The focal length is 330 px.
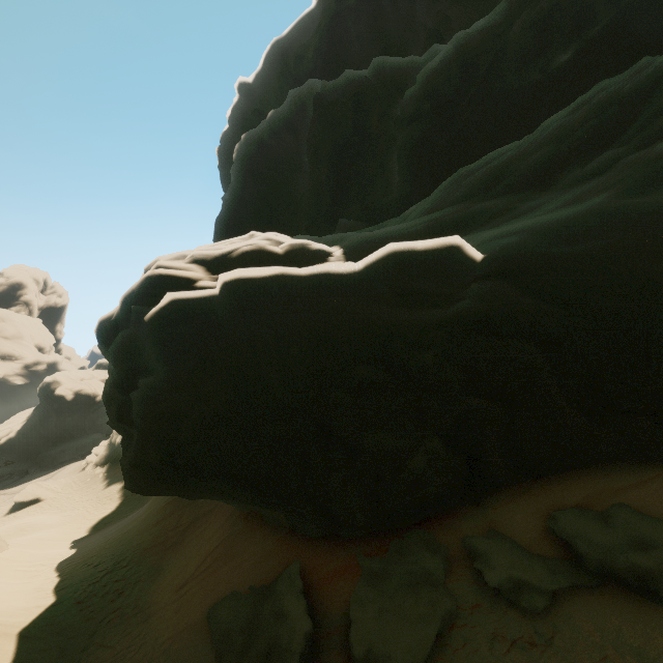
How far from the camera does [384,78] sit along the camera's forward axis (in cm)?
2534

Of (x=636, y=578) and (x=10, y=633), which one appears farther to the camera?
(x=10, y=633)

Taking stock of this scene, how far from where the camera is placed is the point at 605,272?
6.09 meters

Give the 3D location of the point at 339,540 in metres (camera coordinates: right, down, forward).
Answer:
(0.21, 5.75, 9.13)

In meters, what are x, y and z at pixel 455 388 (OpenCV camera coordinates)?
(3.05, 1.42, 8.16)

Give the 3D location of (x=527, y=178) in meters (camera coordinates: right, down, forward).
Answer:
(6.19, -4.81, 10.45)

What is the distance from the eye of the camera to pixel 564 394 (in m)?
7.61

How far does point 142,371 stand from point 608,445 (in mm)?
11747

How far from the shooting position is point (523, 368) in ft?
25.9

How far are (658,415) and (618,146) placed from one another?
7.05 meters

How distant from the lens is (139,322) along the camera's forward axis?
894 centimetres

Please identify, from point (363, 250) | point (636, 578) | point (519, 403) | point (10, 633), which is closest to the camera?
point (636, 578)

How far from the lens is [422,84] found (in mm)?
20625

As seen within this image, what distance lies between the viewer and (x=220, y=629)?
27.7ft

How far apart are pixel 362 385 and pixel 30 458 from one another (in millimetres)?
55958

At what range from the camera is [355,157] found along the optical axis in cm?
2275

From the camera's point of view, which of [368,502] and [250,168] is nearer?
[368,502]

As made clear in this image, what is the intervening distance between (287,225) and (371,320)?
2167 cm

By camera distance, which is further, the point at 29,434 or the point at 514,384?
the point at 29,434

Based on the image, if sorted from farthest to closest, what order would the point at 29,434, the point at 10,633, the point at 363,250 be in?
the point at 29,434 > the point at 10,633 > the point at 363,250

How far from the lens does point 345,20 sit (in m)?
36.7

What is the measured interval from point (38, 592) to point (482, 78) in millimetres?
32527

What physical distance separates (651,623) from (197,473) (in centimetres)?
957
